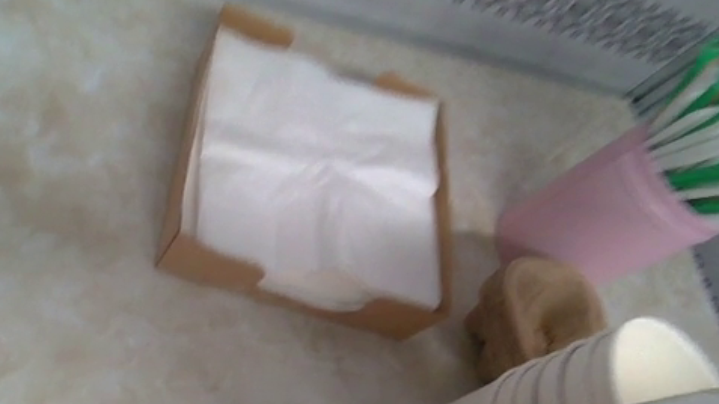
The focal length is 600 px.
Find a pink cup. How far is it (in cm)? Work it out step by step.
Position in the image: (609, 217)
Edge pixels: (566, 173), (629, 272)
Size in pixels = sqrt((629 - 566)^2 + (272 - 173)^2) = 117 px
True size ≈ 9.9 cm
Distance from the camera = focal length * true size / size in pixels = 600 * 9.9 / 117 = 50.8 cm
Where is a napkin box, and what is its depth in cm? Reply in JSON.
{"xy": [184, 255], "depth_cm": 38.0}
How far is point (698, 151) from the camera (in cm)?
39.6
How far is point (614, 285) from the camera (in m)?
0.615
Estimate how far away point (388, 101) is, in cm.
50.2
